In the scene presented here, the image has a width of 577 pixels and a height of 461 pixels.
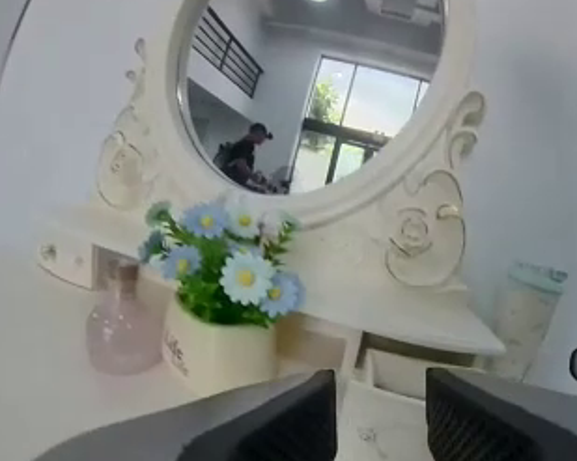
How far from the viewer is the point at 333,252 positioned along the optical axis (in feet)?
1.34

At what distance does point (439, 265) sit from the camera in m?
0.36

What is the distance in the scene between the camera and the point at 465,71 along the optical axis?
31.6 centimetres

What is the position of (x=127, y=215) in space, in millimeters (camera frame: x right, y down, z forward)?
(-281, -25, 497)

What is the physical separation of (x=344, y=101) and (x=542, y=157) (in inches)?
13.61

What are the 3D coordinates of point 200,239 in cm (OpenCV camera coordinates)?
(-7.3, 0.8, 24.2)

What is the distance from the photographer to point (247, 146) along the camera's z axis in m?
0.47

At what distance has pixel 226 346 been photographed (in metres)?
0.25

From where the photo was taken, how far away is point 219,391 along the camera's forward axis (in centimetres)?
26.0

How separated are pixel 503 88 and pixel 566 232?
27.6cm

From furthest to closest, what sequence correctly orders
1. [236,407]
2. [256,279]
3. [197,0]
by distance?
[197,0] > [256,279] > [236,407]

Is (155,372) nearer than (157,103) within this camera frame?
Yes

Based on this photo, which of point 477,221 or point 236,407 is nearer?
point 236,407

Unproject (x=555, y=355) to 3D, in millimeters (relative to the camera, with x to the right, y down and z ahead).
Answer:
(464, 240, 331)

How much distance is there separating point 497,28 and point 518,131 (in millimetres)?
193

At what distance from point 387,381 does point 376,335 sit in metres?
0.05

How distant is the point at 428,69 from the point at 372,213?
0.806 ft

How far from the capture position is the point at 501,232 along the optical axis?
360 mm

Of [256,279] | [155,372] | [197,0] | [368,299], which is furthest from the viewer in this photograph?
[197,0]

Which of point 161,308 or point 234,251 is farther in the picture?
point 161,308

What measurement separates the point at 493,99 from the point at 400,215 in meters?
0.26

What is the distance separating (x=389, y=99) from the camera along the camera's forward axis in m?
0.39

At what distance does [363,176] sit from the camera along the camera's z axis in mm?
374
